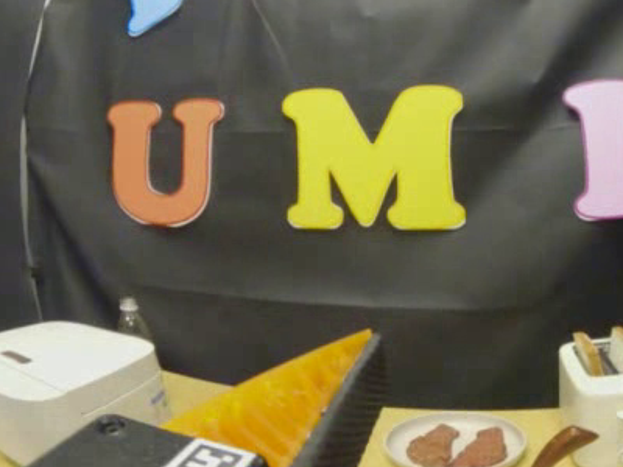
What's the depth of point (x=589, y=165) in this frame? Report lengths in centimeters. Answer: approximately 82.7 centimeters
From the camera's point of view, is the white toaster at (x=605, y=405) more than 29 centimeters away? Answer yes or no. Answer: yes
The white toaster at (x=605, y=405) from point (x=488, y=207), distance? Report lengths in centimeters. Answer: approximately 51.3 centimeters
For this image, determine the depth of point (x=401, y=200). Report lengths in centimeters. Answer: approximately 96.9 centimeters
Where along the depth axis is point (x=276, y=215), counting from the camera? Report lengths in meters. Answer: approximately 1.055 meters
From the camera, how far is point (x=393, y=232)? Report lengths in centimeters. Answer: approximately 98.0 centimeters
